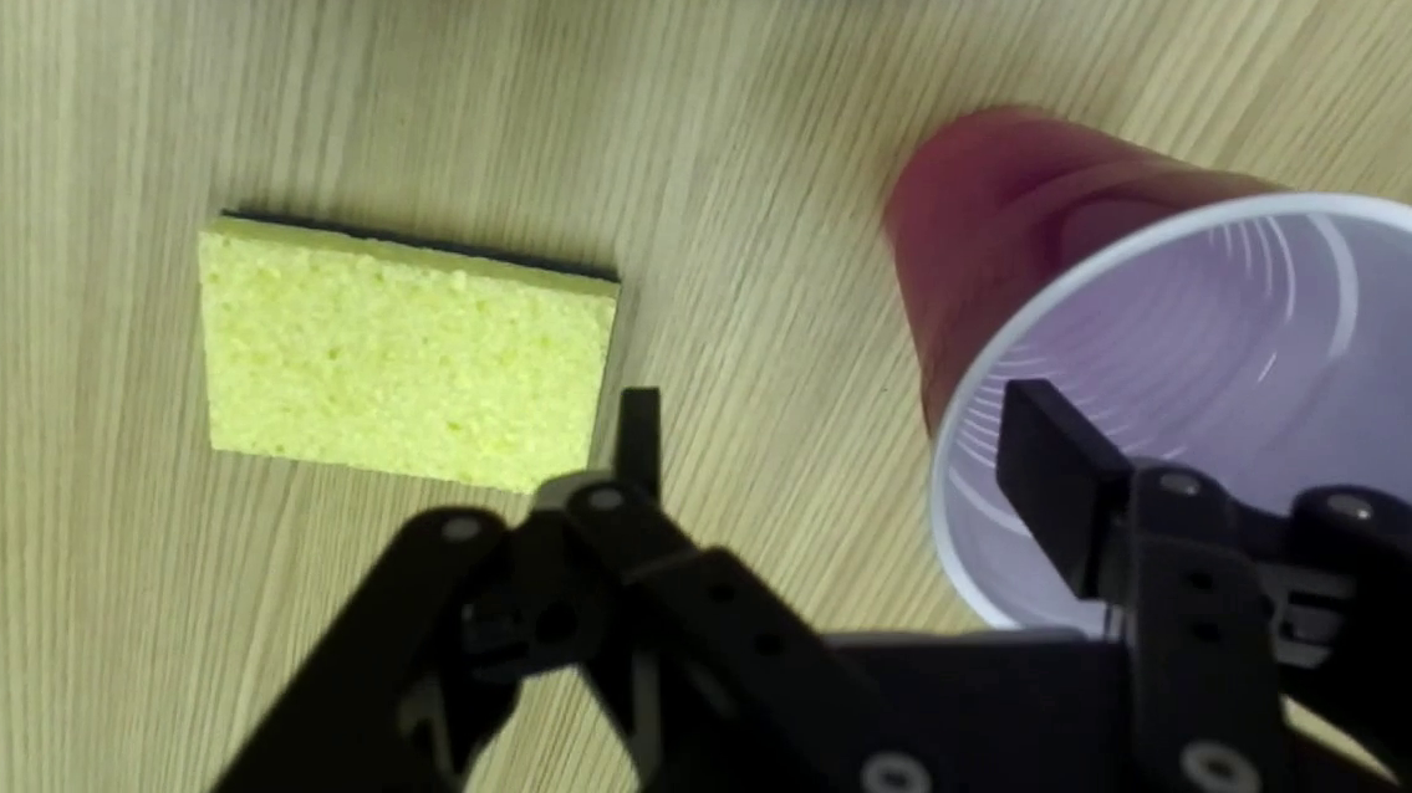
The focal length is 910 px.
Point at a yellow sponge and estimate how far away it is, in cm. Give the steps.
Location: (408, 356)
Opposite edges: (205, 330), (600, 386)
Span in the image = sqrt((600 - 205)^2 + (386 - 330)^2) = 399 px
Real span ≈ 11.0 cm
Depth = focal length * real span / span in the image = 910 * 11.0 / 399 = 25.1 cm
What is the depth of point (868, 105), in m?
0.238
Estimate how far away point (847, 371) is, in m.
0.274
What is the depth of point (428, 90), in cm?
23.7
